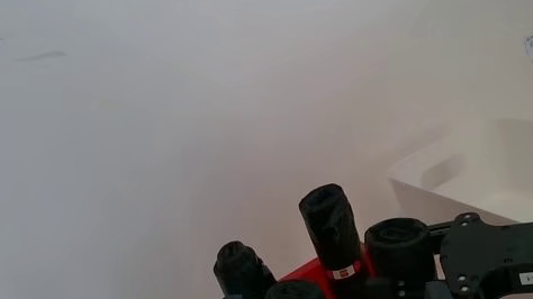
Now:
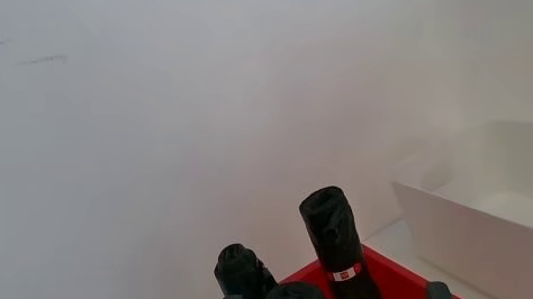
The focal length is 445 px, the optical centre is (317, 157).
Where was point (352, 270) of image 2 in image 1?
[351, 268]
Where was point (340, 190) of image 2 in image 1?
[339, 188]
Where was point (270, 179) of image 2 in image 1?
[269, 176]
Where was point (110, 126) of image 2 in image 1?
[109, 123]
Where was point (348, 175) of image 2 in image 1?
[347, 173]
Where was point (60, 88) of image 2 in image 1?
[58, 84]
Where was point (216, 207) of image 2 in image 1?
[215, 204]
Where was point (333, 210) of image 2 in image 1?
[332, 208]
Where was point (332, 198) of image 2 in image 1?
[331, 196]
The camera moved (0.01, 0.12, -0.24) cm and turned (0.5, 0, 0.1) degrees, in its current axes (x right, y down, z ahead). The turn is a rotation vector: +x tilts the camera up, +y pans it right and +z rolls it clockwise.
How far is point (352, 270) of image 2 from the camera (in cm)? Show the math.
Same point in image 1: (351, 268)
Lens distortion: small
Without the rotation = (351, 268) rotated by (-0.5, 0, -0.1) degrees = (351, 272)
Disparity in y = 272 - 270 = 2 px, too small to triangulate
Depth by eye: about 41.7 cm
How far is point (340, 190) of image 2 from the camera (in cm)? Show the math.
Same point in image 1: (339, 188)
Lens distortion: small
Without the rotation = (339, 188) rotated by (-0.5, 0, -0.1) degrees = (339, 192)
Disparity in y = 192 - 190 = 2 px, too small to triangulate
Depth by eye: about 41.4 cm
